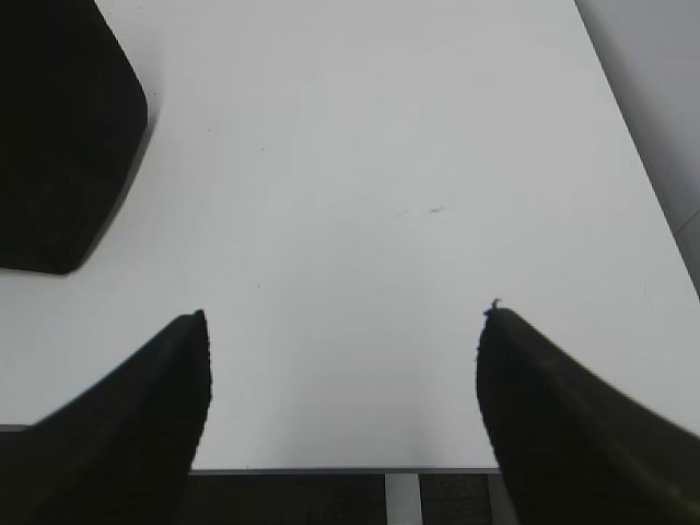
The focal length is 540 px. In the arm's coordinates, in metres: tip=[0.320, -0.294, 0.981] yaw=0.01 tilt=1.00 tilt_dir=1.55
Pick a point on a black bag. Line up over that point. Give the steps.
Black bag: pixel (55, 131)
Where the gripper would land: (323, 494)
Error right in the picture: about -0.154 m
Error up in the picture: about 0.178 m
Picture right, in the arm's axes = (cos(yaw), sin(yaw)) = (cos(0.01), sin(0.01)) = (1.000, 0.010)
Picture up, in the arm's axes = (-sin(yaw), cos(yaw)) = (-0.010, 1.000)
Move = error right * picture right + error up * picture up = -0.154 * (1.000, 0.010) + 0.178 * (-0.010, 1.000) = (-0.156, 0.176) m
Goal = tip + move = (0.320, -0.294) + (-0.156, 0.176) = (0.164, -0.118) m
Length of the move = sqrt((-0.156)^2 + 0.176^2) = 0.235 m
Already lined up (within 0.02 m)? 0.235 >= 0.02, so no
